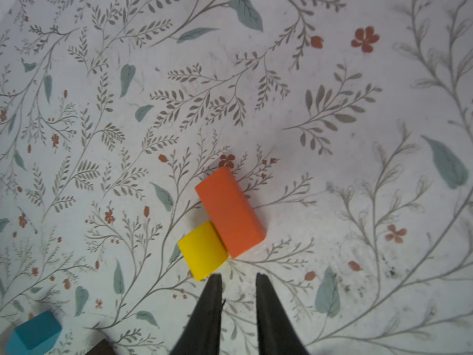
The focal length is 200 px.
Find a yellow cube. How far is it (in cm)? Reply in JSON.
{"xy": [204, 252], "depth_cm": 14.2}
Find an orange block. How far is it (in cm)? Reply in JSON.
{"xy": [238, 224], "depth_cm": 14.4}
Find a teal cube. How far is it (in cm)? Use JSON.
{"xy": [35, 335], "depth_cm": 20.6}
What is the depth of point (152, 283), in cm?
18.8
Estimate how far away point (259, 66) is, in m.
0.16
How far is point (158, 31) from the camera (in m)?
0.19
